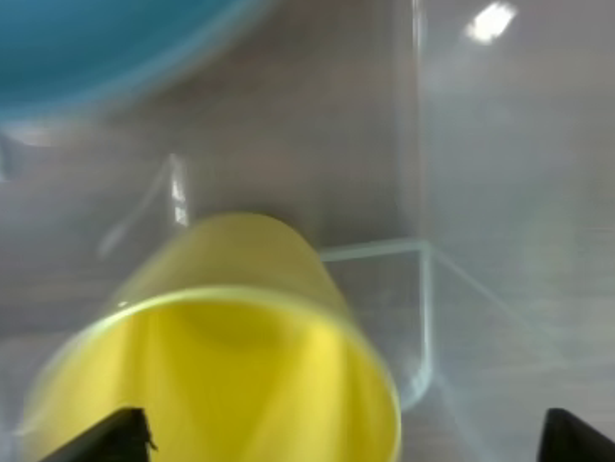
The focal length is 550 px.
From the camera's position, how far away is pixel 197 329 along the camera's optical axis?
0.185m

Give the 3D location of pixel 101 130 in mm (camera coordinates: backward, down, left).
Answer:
(-187, -33, 67)

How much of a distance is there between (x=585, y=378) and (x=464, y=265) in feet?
0.279

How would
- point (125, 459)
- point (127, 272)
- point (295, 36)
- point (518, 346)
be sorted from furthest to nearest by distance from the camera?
point (518, 346) > point (127, 272) > point (295, 36) > point (125, 459)

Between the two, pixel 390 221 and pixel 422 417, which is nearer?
pixel 390 221

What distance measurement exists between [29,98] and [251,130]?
79 mm

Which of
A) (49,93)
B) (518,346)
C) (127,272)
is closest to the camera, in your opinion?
(49,93)

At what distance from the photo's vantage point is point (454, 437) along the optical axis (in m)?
0.240

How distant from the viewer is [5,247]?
0.197 metres

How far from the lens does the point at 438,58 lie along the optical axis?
0.612 feet

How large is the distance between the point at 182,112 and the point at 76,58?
5.8 cm

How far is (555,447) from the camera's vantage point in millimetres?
86

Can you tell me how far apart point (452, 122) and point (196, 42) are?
0.348 ft

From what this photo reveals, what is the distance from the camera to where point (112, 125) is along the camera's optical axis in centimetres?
18.6

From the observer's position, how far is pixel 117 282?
0.204m

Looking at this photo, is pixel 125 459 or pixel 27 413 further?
pixel 27 413

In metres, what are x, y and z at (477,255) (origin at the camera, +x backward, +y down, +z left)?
(-0.212, 0.010, -0.067)

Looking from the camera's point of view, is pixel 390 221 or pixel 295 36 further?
pixel 390 221

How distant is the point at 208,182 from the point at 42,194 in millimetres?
55

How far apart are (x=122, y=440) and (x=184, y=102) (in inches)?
4.91

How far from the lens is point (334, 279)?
8.30 inches

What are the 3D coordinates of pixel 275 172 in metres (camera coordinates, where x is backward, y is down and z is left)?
(-0.196, -0.020, 0.011)

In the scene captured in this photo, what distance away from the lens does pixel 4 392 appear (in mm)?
217
